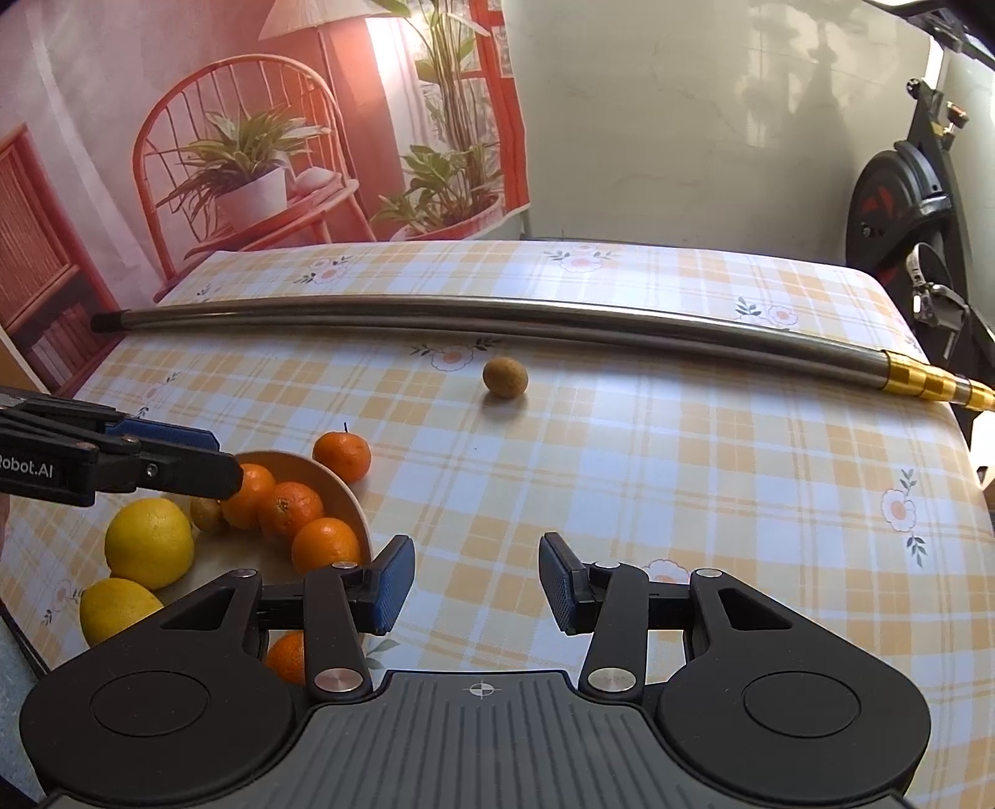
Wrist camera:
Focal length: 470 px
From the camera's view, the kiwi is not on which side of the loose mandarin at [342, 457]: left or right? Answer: left
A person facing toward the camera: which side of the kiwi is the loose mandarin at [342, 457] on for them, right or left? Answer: right
